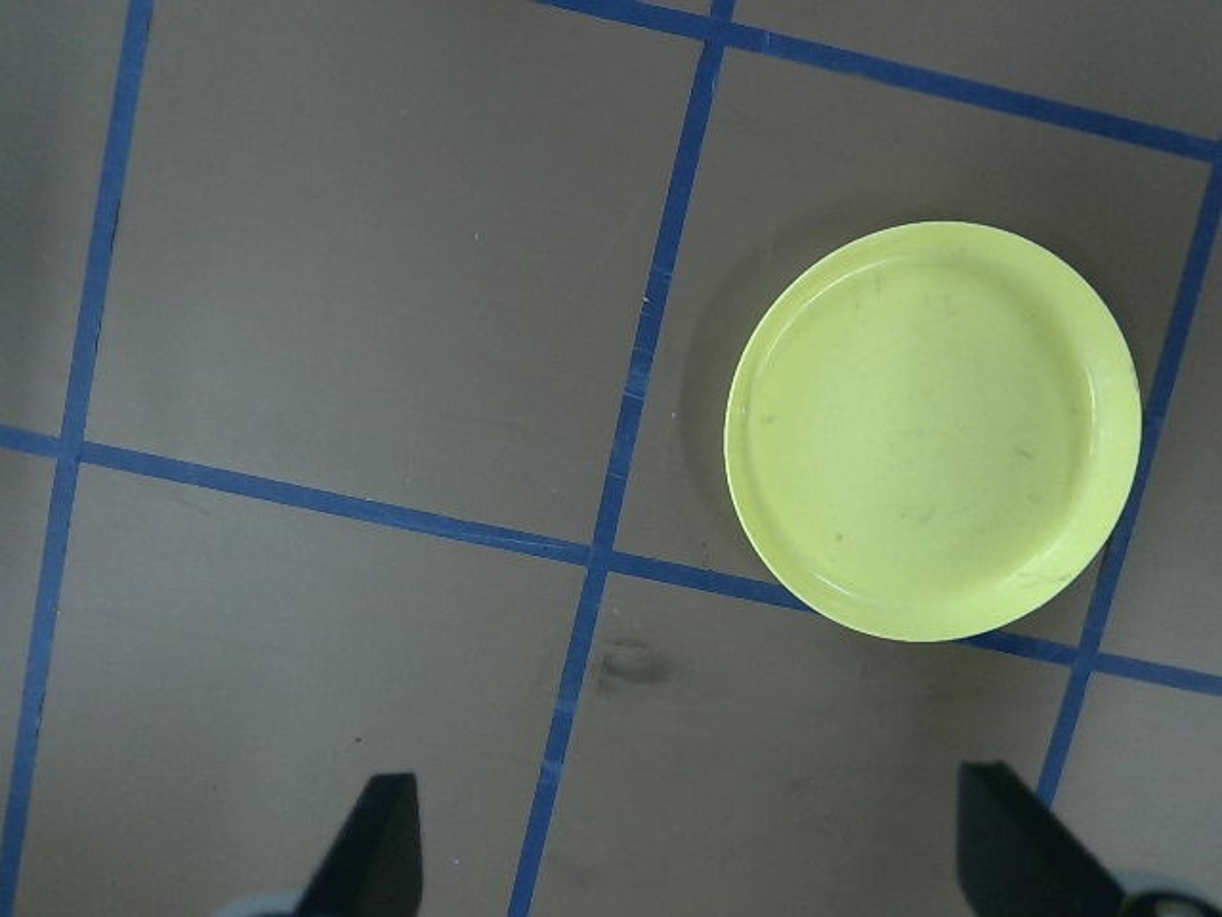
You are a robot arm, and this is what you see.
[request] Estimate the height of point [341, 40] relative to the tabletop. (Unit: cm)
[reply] 0.0 cm
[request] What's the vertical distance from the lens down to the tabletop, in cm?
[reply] 39.9 cm
